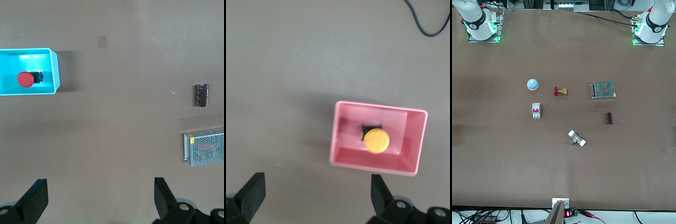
**What's the z-distance of the bin at x=342, y=140 from the camera? No need to be exact.**
~37 centimetres.

**Estimate depth: the spot at x=255, y=9. No need to be exact.**
~35 centimetres.

**What's the z-distance of the spot at x=364, y=32 from the camera? No need to be exact.**
~34 centimetres.

**How far into the scene is the spot at x=264, y=131, counting from the camera? No need to be exact.**
~38 centimetres.

